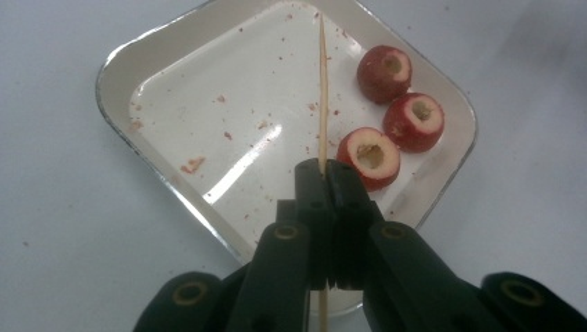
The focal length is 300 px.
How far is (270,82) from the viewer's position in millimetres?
162

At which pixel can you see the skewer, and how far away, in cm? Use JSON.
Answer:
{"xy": [321, 89], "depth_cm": 16.7}

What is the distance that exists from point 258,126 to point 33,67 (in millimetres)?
108

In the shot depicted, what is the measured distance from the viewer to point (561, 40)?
245 mm

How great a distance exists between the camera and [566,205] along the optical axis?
0.601 feet

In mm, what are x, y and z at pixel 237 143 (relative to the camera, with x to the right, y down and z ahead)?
(-27, -11, 145)

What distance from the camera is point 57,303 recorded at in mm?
110

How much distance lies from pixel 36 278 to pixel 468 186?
207mm

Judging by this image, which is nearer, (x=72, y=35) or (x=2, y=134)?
(x=2, y=134)

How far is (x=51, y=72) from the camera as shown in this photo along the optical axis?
0.141 metres

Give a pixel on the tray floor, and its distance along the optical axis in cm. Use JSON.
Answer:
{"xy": [208, 104], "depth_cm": 14.9}

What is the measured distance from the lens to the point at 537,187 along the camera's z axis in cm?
18.3

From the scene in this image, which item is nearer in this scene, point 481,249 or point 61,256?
point 61,256

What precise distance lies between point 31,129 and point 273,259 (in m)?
0.134

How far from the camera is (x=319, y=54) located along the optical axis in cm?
17.8

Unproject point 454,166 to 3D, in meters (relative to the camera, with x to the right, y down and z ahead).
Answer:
(0.082, 0.000, 0.152)

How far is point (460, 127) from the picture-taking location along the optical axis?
17.0cm

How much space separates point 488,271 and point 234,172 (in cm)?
13.9

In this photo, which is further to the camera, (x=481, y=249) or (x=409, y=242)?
(x=481, y=249)
